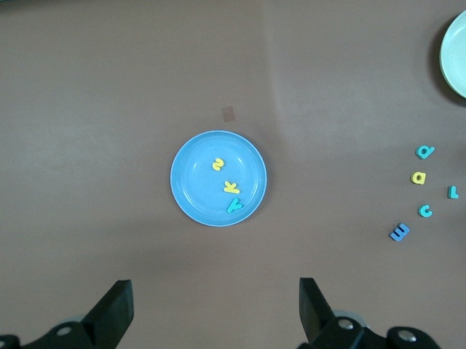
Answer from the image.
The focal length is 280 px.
> How far is the blue plate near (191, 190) laterally from where the fingertips are? Answer in a sentence.
The side-to-side move that centers the gripper on the blue plate is 0.084 m to the left.
